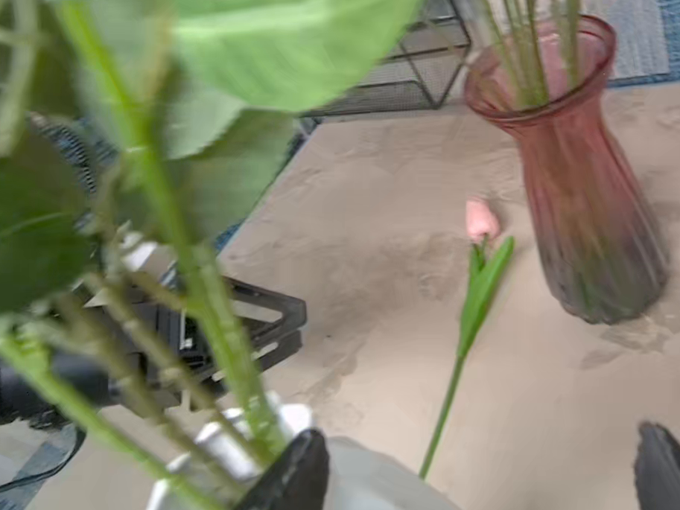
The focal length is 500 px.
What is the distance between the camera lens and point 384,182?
702 millimetres

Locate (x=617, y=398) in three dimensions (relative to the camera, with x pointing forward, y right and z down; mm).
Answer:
(351, 205, 102)

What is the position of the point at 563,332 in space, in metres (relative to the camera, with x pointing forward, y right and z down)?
(0.407, 0.189, 0.064)

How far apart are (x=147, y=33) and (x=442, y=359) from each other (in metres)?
0.401

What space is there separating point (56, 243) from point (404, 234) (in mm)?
496

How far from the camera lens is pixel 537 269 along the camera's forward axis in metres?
0.461

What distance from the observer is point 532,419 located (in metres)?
0.385

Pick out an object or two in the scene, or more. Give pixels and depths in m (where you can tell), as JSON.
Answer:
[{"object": "pink glass vase", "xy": [578, 201]}, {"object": "short pink tulip", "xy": [473, 306], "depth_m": 0.473}]

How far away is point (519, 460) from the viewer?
374 millimetres

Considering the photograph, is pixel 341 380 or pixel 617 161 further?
pixel 341 380

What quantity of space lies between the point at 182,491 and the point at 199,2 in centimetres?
16.0

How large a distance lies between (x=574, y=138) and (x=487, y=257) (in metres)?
0.229

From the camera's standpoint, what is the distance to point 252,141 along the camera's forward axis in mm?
143

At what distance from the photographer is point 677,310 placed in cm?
35.5

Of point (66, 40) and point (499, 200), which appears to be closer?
point (66, 40)

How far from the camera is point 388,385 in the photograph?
490 mm

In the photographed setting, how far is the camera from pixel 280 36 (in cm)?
9.5

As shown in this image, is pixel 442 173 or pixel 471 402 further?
pixel 442 173
